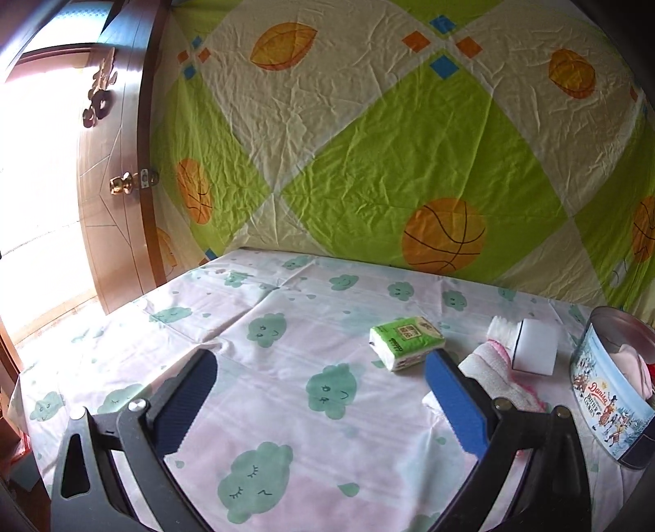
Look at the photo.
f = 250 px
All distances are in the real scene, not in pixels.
Query: How distant is pixel <237, 418> from pixel <321, 334>?
Result: 5.6 inches
Query: Compute the depth of pixel <235, 433> in camera coordinates.
Result: 6.4 inches
Query: Is pixel <161, 100> nearer than 9 inches to the camera or not?
Result: No
Query: Now find how far pixel <161, 100> is from pixel <409, 95>.
Result: 25.0 inches
Query: What's the length of the vector from pixel <235, 433> to pixel <217, 265>?
Result: 15.2 inches
